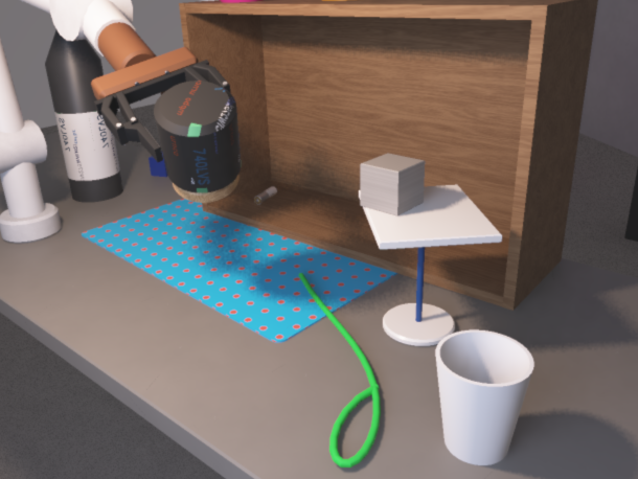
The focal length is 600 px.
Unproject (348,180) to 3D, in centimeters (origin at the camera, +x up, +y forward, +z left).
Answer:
(9.4, 95.3, -4.7)

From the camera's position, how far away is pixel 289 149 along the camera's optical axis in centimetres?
101.2

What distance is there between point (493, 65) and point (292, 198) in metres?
0.382

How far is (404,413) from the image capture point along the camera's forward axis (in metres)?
0.525

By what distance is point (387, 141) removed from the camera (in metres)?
0.880

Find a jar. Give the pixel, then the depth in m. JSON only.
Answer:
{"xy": [199, 139], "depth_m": 0.524}

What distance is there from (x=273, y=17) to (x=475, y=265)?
0.503 meters

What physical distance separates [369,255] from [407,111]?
0.721 ft

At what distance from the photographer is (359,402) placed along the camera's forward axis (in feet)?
1.746

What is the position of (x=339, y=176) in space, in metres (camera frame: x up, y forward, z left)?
(0.102, 0.962, -0.033)

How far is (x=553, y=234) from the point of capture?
0.722m

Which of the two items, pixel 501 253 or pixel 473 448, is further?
pixel 501 253

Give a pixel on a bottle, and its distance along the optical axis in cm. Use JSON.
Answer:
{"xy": [82, 121], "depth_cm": 97.5}

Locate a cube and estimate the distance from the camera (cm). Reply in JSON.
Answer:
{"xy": [392, 183], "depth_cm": 56.9}

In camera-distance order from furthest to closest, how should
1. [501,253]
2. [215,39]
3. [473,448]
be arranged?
[215,39], [501,253], [473,448]

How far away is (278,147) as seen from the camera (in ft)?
3.370

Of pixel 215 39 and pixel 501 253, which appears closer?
pixel 501 253

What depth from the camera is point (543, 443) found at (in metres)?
0.489

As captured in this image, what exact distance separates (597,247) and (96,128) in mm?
2317

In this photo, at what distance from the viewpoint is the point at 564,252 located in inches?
103.04
